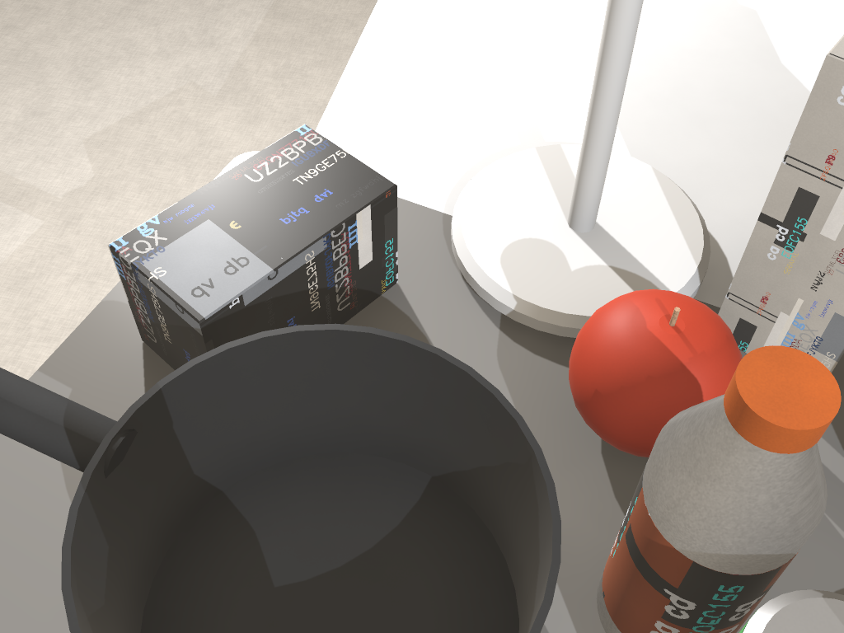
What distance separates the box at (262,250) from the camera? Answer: About 42cm from the camera.
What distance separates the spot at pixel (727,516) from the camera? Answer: About 28cm from the camera.
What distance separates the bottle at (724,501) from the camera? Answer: About 28cm from the camera.
